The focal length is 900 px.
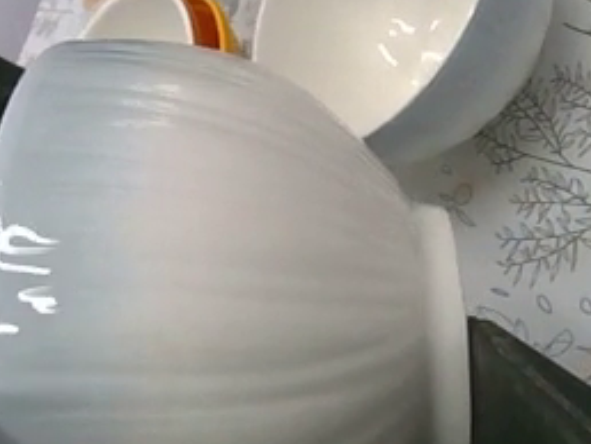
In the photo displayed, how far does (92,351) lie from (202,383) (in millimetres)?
14

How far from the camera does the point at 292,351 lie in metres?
0.113

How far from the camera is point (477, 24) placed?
0.253m

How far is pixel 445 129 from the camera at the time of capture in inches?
10.70

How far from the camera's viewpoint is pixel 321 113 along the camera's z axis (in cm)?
14.3

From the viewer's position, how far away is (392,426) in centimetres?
12.3

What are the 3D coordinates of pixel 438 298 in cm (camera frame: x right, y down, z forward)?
(2.1, 1.1, 13.4)

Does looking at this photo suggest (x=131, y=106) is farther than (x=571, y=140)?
No

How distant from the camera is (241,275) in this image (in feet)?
0.371

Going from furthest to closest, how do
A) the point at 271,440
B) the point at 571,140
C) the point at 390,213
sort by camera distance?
the point at 571,140 → the point at 390,213 → the point at 271,440

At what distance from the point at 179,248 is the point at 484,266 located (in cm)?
21.8

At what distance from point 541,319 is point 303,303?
0.192 metres

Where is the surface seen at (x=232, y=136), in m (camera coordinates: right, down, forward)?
(-0.009, -0.012, 0.125)

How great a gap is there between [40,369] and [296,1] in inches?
10.38

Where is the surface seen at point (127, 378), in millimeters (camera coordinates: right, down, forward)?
(-20, 19, 106)

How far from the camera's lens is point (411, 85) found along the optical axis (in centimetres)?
35.8

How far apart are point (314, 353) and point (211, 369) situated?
14 mm

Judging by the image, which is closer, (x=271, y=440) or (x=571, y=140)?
(x=271, y=440)

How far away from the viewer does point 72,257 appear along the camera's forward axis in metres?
0.110

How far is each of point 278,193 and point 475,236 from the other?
21.0 centimetres

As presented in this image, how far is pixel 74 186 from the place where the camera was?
0.115m

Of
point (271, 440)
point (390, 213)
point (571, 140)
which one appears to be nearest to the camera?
point (271, 440)
